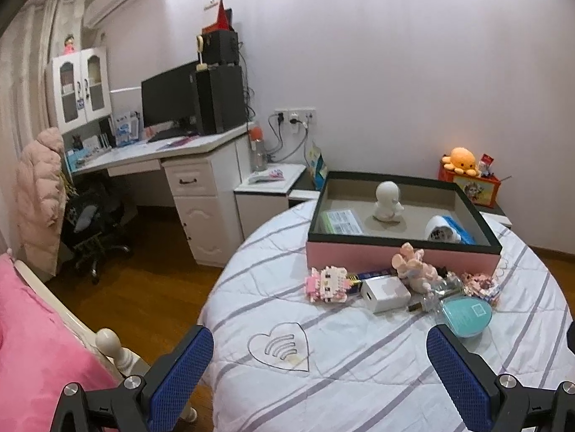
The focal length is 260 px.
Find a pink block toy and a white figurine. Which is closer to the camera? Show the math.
Pink block toy: at (327, 284), depth ≈ 30.1 cm
White figurine: at (388, 201), depth ≈ 41.8 cm
Compare the depths: 30.1 < 41.8
Answer: pink block toy
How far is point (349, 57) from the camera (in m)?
1.076
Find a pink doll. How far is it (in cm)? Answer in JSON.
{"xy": [414, 266], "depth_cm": 28.7}
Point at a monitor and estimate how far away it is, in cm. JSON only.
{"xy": [170, 98], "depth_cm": 119.8}
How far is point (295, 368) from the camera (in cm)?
23.8
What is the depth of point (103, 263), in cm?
147.2
